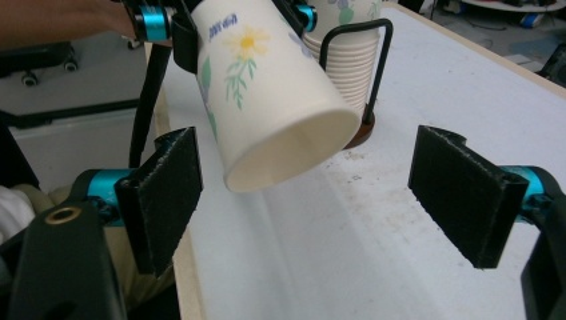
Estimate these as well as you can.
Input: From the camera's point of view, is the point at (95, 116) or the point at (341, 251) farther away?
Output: The point at (95, 116) is farther.
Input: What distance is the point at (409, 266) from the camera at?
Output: It's roughly 22.3 cm from the lens.
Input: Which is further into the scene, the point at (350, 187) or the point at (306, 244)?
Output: The point at (350, 187).
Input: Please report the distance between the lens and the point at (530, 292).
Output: Maybe 6.5 cm.
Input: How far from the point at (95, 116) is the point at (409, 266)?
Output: Straight line: 156.8 cm.
